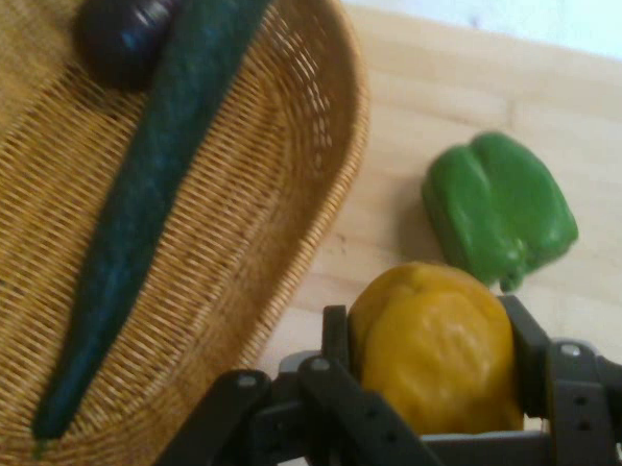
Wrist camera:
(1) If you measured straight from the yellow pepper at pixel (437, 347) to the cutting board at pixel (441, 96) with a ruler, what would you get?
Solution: 0.283m
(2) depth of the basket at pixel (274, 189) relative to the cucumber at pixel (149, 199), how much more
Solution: 0.056m
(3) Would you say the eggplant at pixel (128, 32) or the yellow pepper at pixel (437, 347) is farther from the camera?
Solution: the eggplant
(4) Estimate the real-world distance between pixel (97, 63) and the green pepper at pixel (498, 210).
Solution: 0.244m
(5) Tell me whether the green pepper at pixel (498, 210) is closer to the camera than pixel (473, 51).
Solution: yes
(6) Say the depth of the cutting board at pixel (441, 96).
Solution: 0.402m
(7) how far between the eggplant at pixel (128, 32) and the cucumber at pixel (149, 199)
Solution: 0.107m
